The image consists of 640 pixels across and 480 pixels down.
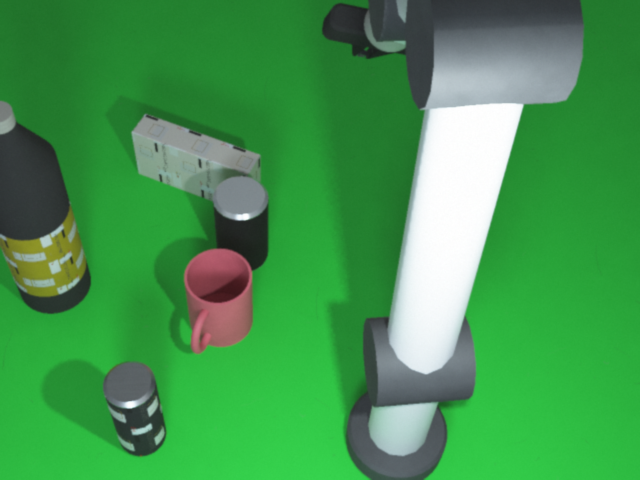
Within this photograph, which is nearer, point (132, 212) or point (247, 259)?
point (247, 259)

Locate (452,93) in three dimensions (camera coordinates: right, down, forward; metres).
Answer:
(0.082, -0.091, 0.573)

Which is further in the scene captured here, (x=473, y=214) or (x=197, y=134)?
(x=197, y=134)

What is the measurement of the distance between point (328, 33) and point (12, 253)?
428 millimetres

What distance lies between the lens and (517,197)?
1.273m

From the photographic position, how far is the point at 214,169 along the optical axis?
118.5cm

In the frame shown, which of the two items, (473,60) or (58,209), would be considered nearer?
(473,60)

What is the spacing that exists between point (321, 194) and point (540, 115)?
14.30 inches

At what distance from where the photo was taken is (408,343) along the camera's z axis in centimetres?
82.6

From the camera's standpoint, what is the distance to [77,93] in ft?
4.421

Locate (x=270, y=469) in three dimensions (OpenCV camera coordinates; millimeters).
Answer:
(-55, 256, 1029)

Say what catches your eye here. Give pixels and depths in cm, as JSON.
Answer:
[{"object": "mug", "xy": [218, 286], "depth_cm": 114.2}]

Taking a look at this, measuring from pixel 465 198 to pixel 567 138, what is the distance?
730 millimetres

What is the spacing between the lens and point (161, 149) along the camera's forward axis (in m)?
1.199

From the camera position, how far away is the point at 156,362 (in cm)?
109.9

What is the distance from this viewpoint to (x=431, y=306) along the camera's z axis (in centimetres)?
77.3

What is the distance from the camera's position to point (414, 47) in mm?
606

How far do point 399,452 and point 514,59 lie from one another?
22.00 inches
